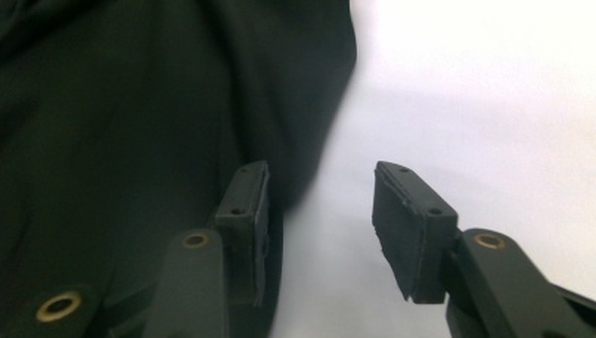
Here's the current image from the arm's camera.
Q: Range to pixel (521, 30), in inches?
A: Approx. 7.2 inches
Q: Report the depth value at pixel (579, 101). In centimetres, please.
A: Approx. 15.7 centimetres
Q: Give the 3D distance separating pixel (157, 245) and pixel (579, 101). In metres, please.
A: Approx. 0.207 metres
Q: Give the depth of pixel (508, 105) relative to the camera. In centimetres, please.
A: Approx. 16.0 centimetres
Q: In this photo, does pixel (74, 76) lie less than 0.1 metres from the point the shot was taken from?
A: No
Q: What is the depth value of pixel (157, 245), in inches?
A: Approx. 5.1 inches
